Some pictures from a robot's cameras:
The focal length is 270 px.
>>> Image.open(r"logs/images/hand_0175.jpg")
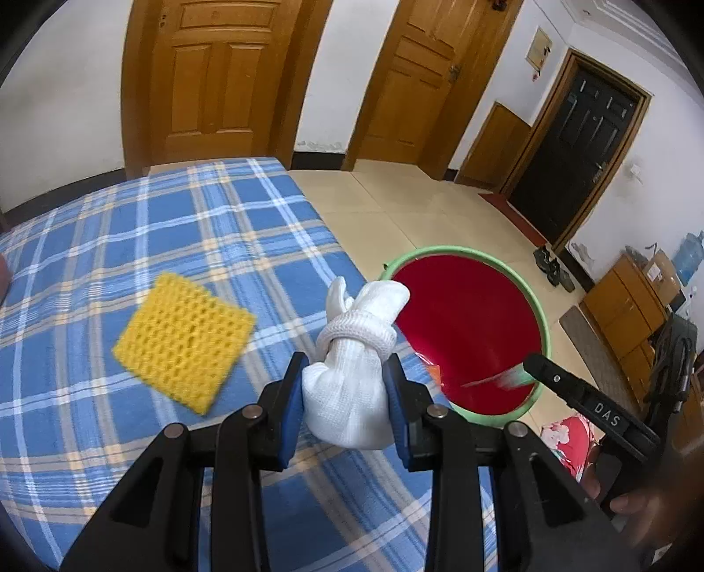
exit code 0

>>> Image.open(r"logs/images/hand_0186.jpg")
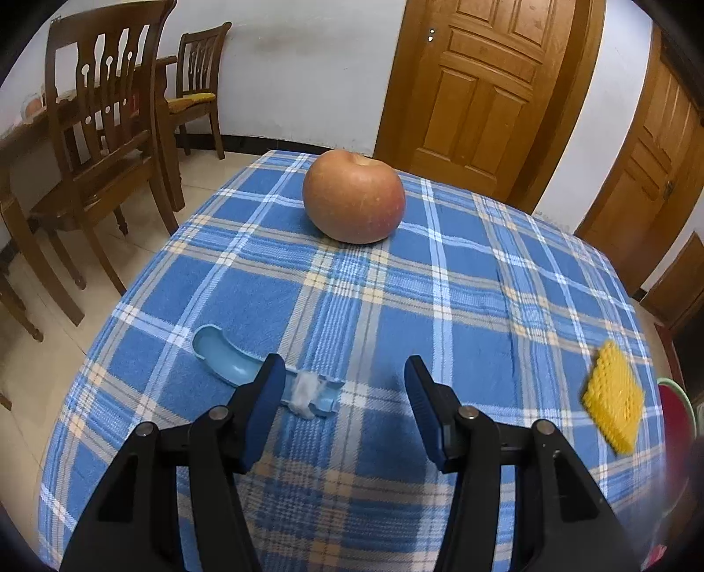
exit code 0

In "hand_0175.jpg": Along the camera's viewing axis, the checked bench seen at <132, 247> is 18.7 cm out.
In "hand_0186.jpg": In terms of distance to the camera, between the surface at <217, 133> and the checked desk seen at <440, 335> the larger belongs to the surface at <217, 133>.
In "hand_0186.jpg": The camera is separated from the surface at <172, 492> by 5.1 cm.
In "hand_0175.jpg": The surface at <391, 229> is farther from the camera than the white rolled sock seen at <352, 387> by 125.0 cm.
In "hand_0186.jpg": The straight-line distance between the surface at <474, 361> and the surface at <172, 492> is 16.4 cm.
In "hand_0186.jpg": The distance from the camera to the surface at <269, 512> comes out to 8.5 cm.
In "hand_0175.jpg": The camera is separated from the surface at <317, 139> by 140.7 cm.
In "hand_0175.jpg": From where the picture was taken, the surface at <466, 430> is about 6.6 cm away.
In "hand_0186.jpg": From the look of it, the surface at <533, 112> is 100.6 cm from the camera.
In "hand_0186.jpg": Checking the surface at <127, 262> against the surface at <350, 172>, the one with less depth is the surface at <350, 172>.
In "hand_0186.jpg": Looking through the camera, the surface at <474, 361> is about 14.9 cm away.
